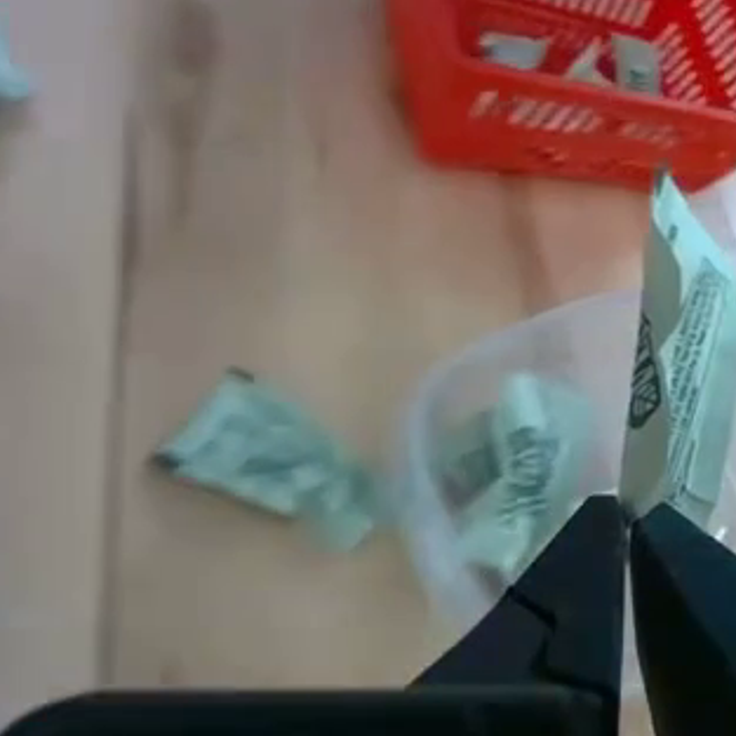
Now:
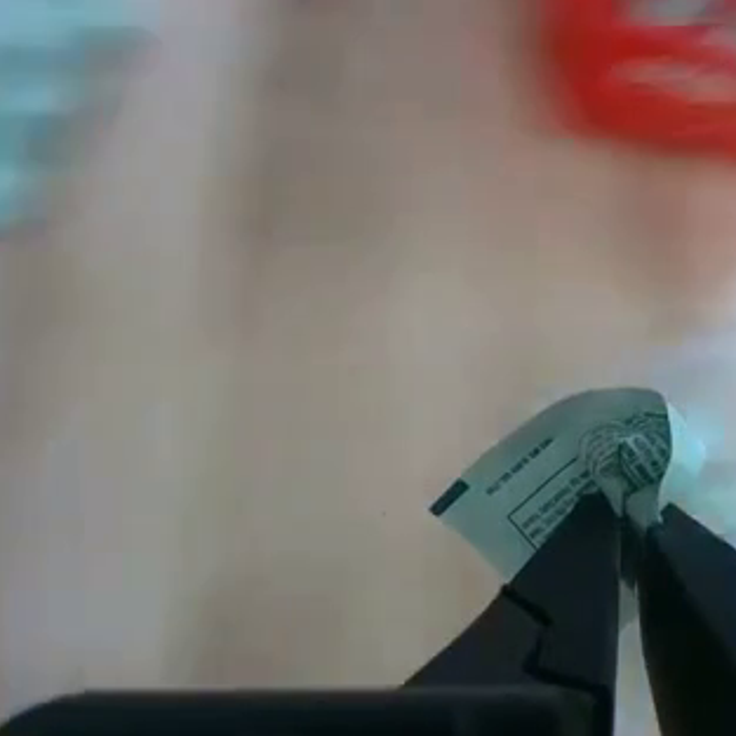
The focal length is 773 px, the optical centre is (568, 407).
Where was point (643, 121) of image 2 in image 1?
[500, 153]
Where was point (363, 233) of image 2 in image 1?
[247, 263]
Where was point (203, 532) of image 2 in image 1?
[110, 538]
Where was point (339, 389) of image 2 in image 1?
[234, 402]
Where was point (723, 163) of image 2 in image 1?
[579, 188]
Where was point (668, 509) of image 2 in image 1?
on the gripper
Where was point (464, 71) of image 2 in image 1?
[334, 118]
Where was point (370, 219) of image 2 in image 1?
[253, 251]
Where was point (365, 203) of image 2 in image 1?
[248, 236]
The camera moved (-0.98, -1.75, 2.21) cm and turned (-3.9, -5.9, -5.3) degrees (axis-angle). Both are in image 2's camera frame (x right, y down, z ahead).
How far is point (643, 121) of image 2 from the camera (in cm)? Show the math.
In image 1: (500, 153)
Lens distortion: small
Without the rotation = (500, 153) rotated by (3.9, 5.9, 5.3) degrees = (606, 92)
Parallax in x = 606 − 643 = -37 px
Pixels from centre = 606 − 568 = 38 px
Depth = (focal length × move right − pixels from centre × move ahead) / parallax = (773 × (-0.98) − 38 × 2.21) / (-37) = (-757.54 − 83.98) / (-37) = -841.52 / (-37) = 22.7 cm
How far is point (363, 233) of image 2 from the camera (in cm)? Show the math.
In image 1: (247, 263)
Lens distortion: small
Without the rotation = (247, 263) rotated by (3.9, 5.9, 5.3) degrees = (349, 189)
Parallax in y = 189 − 233 = -44 px
Pixels from centre = 189 − 407 = -218 px
Depth = (focal length × move down − pixels from centre × move ahead) / parallax = (773 × (-1.75) − (-218) × 2.21) / (-44) = (-1352.75 − (-481.78)) / (-44) = -870.97 / (-44) = 19.8 cm
